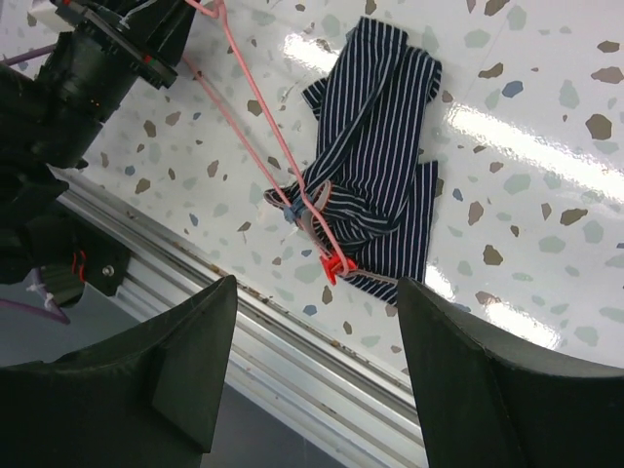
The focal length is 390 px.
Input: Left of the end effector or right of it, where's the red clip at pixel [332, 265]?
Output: Right
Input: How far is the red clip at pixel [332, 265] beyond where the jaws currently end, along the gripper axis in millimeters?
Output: 127 mm
